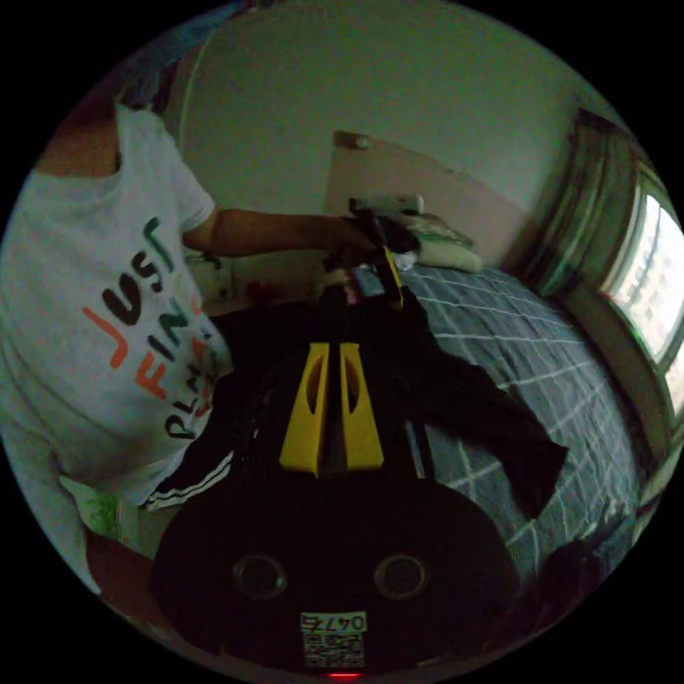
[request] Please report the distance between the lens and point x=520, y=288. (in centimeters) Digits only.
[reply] 122.5
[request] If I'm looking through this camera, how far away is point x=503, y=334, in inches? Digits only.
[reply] 27.3
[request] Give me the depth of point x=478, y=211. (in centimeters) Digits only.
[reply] 115.6
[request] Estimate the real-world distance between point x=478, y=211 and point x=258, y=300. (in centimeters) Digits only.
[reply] 187.5
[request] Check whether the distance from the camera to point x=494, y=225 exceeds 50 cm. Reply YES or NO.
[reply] YES.
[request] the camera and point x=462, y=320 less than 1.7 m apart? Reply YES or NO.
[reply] YES.
